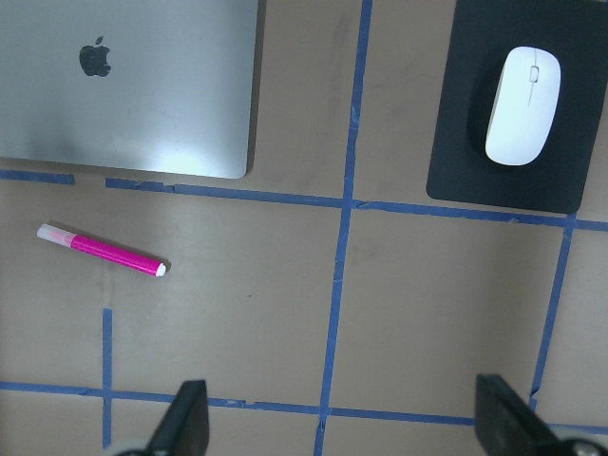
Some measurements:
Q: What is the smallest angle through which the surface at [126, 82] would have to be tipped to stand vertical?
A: about 89 deg
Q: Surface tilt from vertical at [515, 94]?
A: about 86 deg
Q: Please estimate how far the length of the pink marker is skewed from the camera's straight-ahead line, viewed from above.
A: about 72 deg
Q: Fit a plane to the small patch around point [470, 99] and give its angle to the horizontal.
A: about 0 deg
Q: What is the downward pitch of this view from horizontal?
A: about 79 deg
